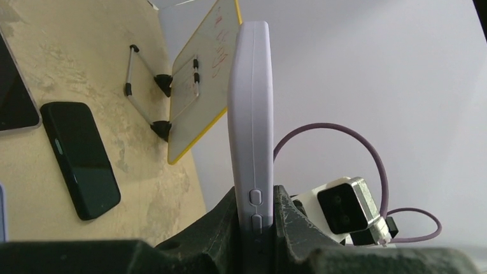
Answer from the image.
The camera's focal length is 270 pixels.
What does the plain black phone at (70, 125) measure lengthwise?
14.9 cm.
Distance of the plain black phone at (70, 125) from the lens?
34.0 cm.
